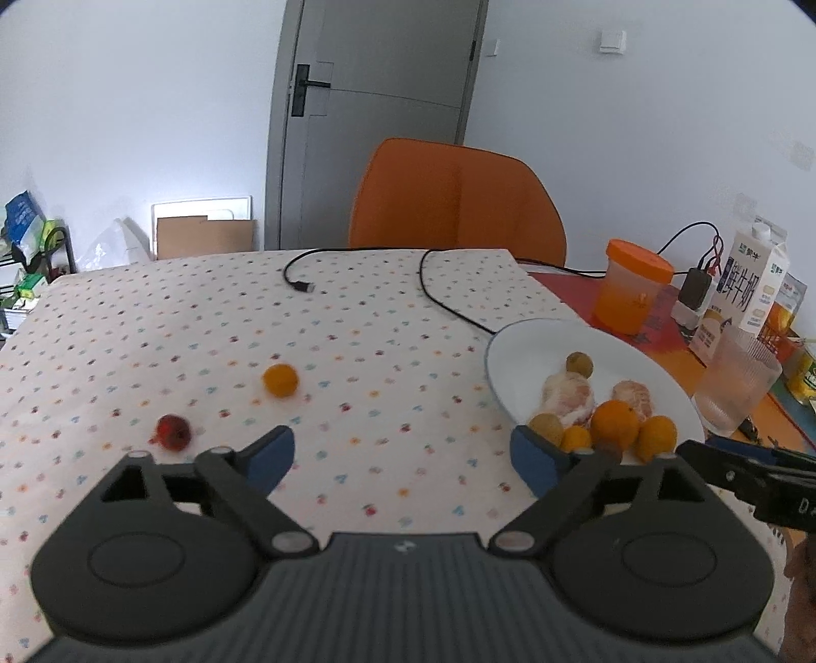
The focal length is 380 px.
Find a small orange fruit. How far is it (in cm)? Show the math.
Pixel: (281, 381)
Opposite edges: (275, 364), (286, 397)
Span in pixels = sqrt((286 - 275)^2 + (397 - 364)^2) = 35 px
True span: about 2.5 cm
Depth = focal length * true span / span in pixels = 380 * 2.5 / 35 = 27.1 cm
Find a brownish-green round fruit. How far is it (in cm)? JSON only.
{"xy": [579, 362], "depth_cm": 32.3}
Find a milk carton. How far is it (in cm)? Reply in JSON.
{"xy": [732, 302], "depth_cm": 37.7}
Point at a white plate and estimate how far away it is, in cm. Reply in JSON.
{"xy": [528, 351], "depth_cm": 33.1}
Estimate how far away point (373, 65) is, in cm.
129.8
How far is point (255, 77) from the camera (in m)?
1.184
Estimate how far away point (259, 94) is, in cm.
123.3
